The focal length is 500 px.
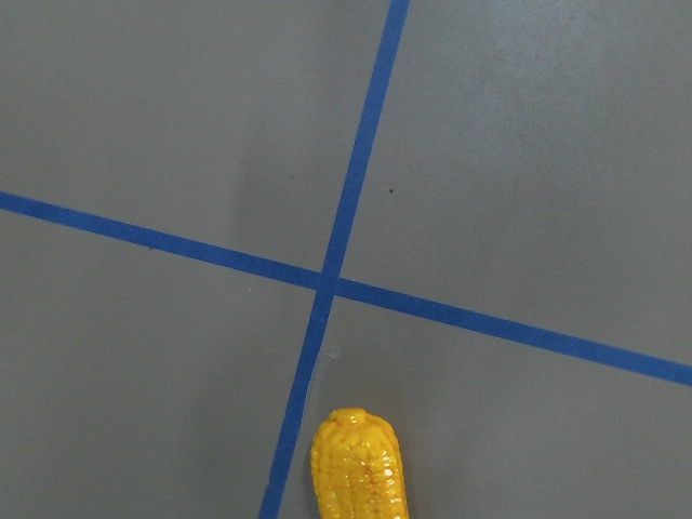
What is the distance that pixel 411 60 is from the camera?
0.268 meters

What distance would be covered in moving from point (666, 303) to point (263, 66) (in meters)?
0.248

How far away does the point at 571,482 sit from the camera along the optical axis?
0.259 m

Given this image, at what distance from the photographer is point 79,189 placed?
0.286m

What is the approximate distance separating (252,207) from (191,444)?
13.8cm

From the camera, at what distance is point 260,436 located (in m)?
0.276

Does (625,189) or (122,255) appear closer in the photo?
(625,189)

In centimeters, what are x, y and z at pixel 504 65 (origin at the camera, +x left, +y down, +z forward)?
(-8.4, -10.2, 26.3)

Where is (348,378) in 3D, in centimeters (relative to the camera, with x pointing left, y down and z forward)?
(-0.1, 6.6, 27.1)

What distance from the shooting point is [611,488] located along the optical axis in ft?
0.845

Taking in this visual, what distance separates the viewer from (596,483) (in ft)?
0.847

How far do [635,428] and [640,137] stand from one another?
0.150 metres

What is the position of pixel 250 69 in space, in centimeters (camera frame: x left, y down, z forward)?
(5.3, -10.4, 27.7)

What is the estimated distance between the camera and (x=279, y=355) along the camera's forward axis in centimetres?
27.5

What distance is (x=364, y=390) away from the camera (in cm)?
27.0

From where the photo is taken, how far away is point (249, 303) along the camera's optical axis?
276 mm

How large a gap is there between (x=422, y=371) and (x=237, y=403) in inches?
4.08

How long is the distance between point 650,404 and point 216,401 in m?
0.230

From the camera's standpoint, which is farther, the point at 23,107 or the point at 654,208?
the point at 23,107

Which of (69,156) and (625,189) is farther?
(69,156)

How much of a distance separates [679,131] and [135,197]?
29.3 cm
